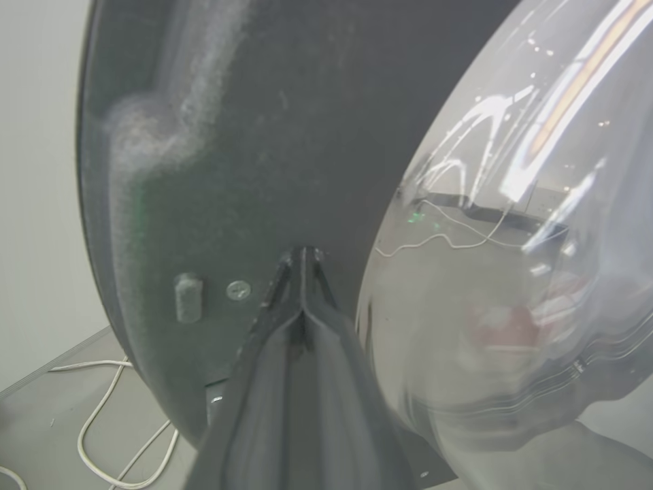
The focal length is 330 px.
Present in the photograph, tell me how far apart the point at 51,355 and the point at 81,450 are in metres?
0.237

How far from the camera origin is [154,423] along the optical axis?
674 millimetres

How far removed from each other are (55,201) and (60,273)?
0.169m

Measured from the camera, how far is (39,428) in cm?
68.6

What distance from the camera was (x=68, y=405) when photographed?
28.86 inches

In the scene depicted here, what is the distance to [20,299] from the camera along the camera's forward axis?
0.630 m

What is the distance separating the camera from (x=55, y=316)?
706mm

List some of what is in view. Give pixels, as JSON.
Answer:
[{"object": "washing machine door", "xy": [211, 169]}]

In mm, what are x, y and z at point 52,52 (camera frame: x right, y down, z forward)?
(-424, -297, 475)

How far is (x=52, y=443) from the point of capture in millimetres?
656

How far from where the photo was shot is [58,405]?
2.403ft

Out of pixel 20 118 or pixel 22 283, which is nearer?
pixel 20 118

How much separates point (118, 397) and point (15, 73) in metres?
0.668

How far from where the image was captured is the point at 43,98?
0.499 meters

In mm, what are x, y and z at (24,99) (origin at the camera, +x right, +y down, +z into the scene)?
(-473, -227, 482)

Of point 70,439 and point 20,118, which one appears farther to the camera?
point 70,439

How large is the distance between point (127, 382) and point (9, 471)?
0.253 m
